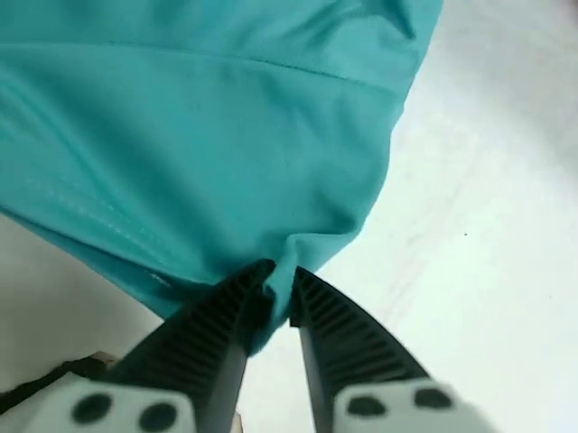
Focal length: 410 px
What depth does the camera see the spot at pixel (132,284) at? Answer in centimetres.
=> It's about 15.1 centimeters away.
i need the depth for the spot at pixel (237,419)
Answer in centimetres.
=> About 19.0 centimeters from the camera.
What's the range from the camera to the spot at pixel (552,50)? Answer in centimetres.
=> It's roughly 16.1 centimeters from the lens.
